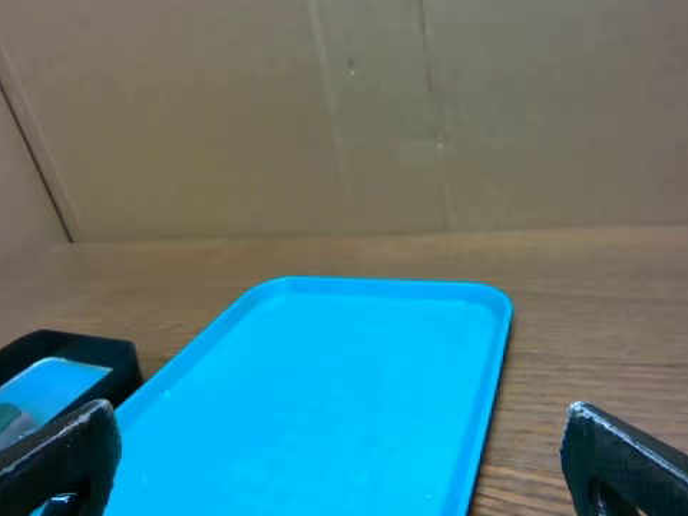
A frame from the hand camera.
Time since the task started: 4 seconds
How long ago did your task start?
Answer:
4 seconds ago
How far apart are the smaller black-rimmed blue tray at x=42, y=357 and the surface at x=283, y=284 in real space, point to point? Give it in metres.
Answer:
~0.28 m
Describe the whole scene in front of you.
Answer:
A large, bright blue tray with rounded corners lies on a wood-grain surface, with a plain brownish panel standing behind it. At the left is a smaller black-rimmed container with a blue interior and something greenish and pale in it. Two dark gripper fingers reach in from the lower left and lower right edges.
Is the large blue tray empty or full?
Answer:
It looks empty.
How far off is the smaller black-rimmed blue tray at x=42, y=357 from whoever took this picture? Give it in metres.
Answer:
~0.52 m
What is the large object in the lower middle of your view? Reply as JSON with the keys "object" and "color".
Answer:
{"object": "tray", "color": "blue"}
